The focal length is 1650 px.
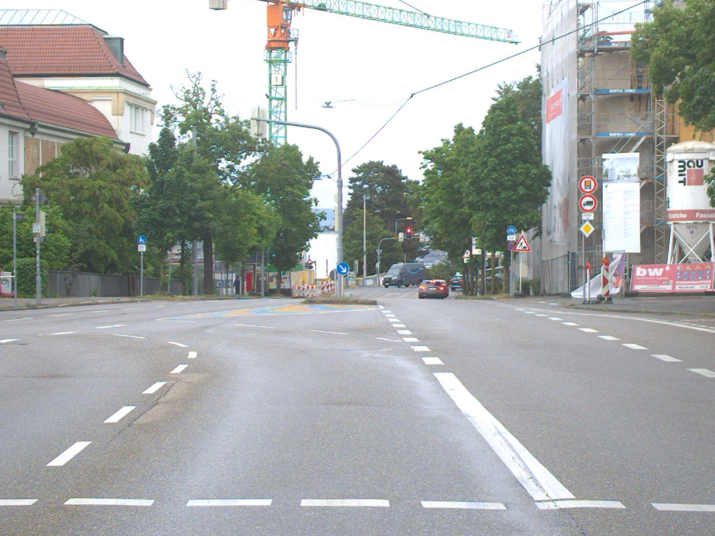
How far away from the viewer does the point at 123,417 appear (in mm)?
15098

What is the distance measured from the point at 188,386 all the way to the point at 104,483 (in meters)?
7.72

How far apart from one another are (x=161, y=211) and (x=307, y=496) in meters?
68.1

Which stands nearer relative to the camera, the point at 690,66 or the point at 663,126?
the point at 690,66

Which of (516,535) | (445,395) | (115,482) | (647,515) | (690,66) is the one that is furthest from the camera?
(690,66)

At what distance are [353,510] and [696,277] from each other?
61.9m

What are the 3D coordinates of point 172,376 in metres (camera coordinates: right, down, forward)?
(-2.23, 1.31, 19.91)

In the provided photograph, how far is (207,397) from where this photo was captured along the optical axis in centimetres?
1708

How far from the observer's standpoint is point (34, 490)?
34.0 feet

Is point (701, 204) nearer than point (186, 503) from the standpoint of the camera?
No

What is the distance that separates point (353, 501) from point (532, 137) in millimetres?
66552

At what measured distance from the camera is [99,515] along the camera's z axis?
9388 millimetres

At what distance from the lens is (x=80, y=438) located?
13340 mm

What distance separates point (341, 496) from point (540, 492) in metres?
1.30

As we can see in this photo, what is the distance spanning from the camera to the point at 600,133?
79.6 metres

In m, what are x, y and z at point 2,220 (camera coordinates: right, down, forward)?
(-14.73, -1.98, 68.51)

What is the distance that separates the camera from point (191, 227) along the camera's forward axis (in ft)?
256

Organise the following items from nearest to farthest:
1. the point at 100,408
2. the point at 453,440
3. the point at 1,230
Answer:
the point at 453,440
the point at 100,408
the point at 1,230

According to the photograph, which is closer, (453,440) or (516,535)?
(516,535)

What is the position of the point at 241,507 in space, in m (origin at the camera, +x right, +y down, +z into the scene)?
(-0.68, 1.40, 9.69)

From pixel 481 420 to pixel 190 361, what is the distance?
8.32 meters

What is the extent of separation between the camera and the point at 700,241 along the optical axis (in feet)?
233

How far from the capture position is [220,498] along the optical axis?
33.0 feet
